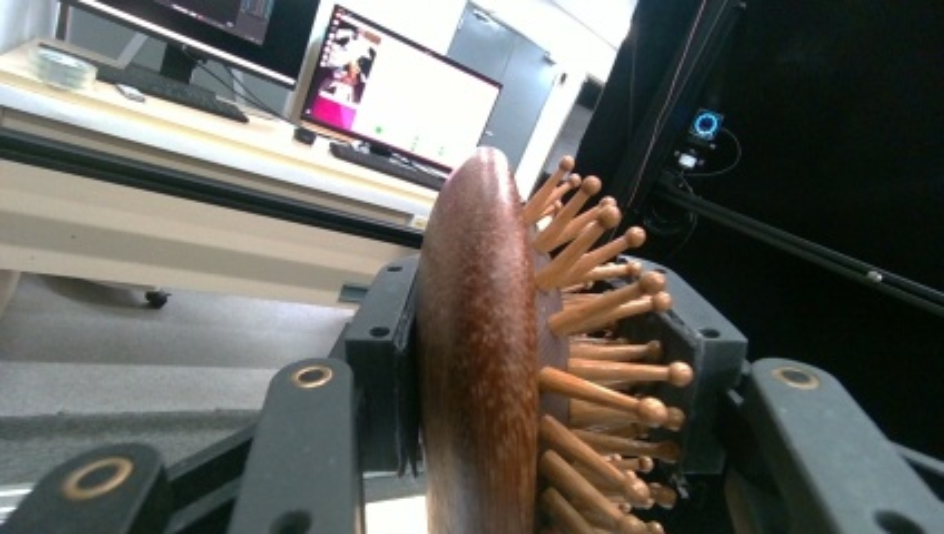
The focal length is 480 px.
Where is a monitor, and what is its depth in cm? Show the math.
Location: (395, 94)
Endpoints: (317, 61), (485, 128)
Size in the image = √((485 - 317)² + (128 - 61)²) = 181 px
Actual size ≈ 59.8 cm
Depth = focal length · actual size / size in the image = 480 · 59.8 / 181 = 158.6 cm
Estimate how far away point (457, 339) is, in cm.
7.2
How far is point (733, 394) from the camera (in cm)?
7.9
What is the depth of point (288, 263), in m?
1.340
